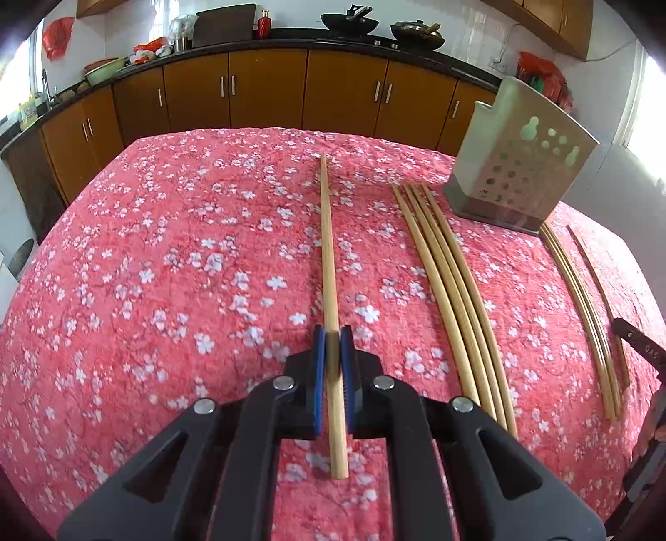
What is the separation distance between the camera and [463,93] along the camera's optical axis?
976 millimetres

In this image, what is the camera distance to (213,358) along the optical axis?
11.6 centimetres

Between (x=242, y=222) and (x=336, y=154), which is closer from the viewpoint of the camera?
(x=242, y=222)

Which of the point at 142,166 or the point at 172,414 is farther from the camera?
the point at 142,166

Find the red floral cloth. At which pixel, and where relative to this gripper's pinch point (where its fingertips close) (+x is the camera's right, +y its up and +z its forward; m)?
(167, 258), offset (-0.113, 0.044, 0.019)

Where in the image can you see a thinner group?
(579, 300)

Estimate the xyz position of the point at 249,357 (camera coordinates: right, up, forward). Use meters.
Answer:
(-0.042, -0.043, 0.119)

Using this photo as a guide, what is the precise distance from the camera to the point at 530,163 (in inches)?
6.45

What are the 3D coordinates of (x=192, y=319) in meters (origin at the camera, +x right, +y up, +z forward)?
(-0.079, -0.027, 0.127)

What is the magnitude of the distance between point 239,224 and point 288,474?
161 mm

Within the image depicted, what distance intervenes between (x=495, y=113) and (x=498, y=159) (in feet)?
0.14

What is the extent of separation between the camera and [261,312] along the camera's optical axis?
0.446 feet

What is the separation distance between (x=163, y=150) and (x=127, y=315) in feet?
0.78

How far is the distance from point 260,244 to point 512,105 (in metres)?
0.22

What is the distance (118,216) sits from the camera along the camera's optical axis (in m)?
0.17

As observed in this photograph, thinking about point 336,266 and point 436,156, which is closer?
point 336,266

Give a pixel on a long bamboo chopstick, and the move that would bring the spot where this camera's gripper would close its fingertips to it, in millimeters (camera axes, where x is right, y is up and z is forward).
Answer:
(328, 250), offset (-2, 48, 32)

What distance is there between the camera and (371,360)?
0.09 m

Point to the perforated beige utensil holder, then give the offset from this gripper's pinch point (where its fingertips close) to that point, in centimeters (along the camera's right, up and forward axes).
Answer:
[520,175], offset (17.5, 12.4, 4.6)

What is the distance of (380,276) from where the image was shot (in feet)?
0.53

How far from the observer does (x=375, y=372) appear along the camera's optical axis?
8.4cm
